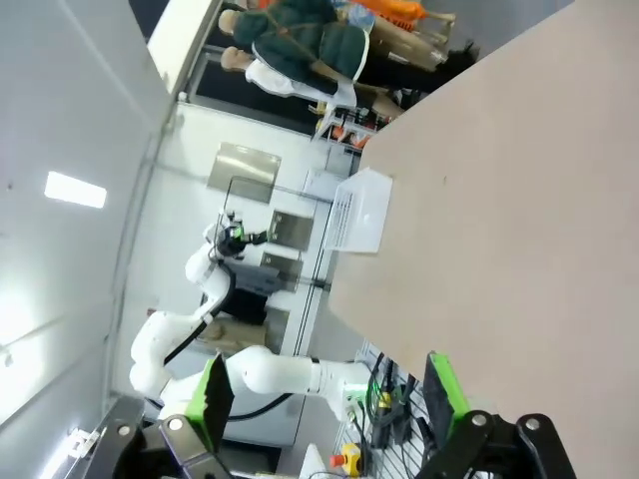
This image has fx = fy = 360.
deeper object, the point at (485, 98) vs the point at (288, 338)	the point at (288, 338)
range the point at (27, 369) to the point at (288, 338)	2.9 m
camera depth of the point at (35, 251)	1.8 m
